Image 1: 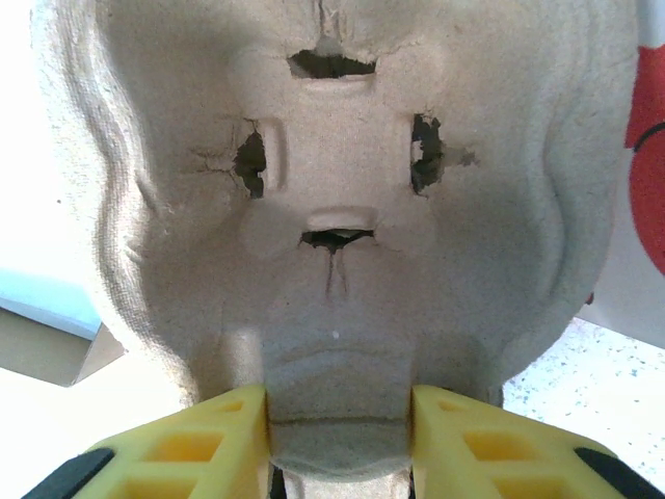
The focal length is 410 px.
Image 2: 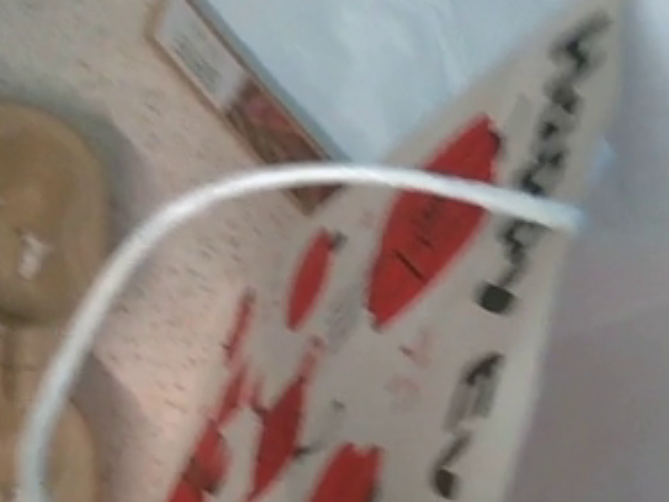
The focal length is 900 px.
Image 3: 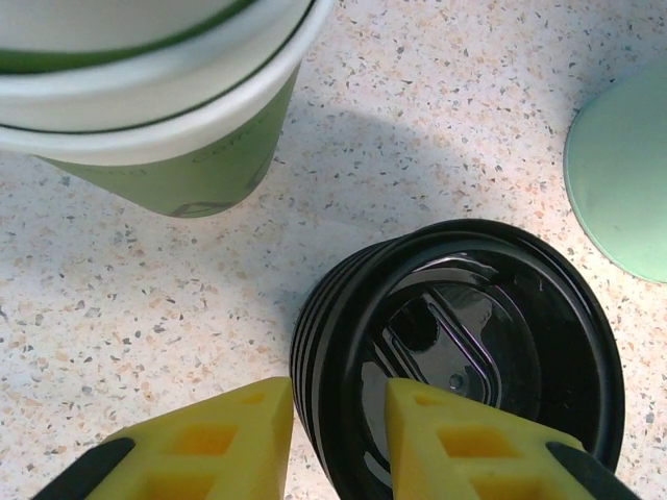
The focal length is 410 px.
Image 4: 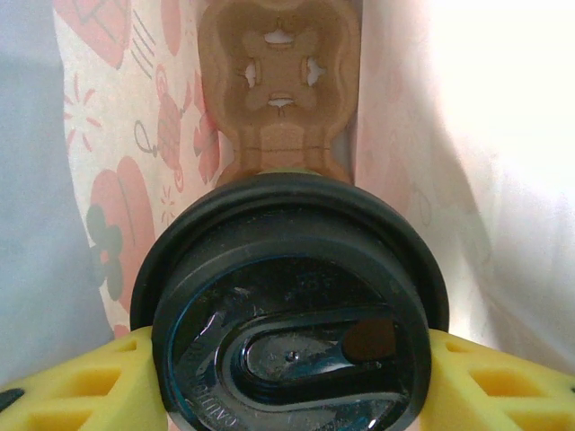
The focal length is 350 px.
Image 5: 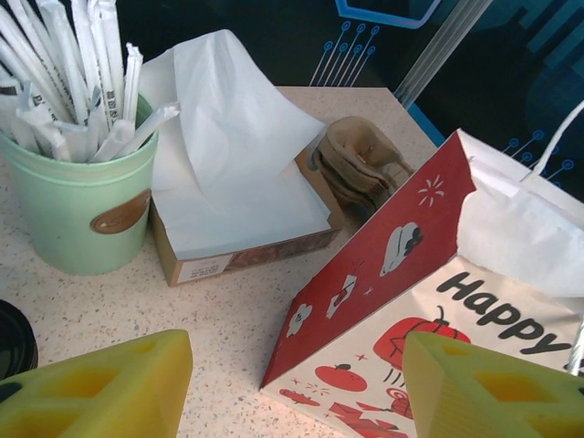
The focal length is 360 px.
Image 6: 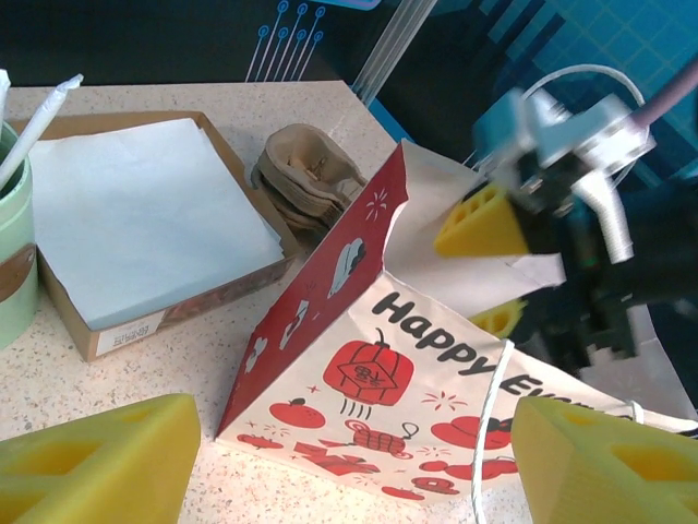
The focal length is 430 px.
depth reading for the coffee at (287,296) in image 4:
8 cm
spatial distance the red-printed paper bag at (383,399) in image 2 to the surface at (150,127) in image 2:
25 cm
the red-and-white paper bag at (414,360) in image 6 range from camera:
21 cm
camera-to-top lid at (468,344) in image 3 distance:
13 cm
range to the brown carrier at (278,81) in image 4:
28 cm
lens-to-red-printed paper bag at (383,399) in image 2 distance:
20 cm
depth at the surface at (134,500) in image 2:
37 cm
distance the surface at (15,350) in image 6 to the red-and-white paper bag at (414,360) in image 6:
31 cm
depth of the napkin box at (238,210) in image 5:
42 cm
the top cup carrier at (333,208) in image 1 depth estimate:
11 cm
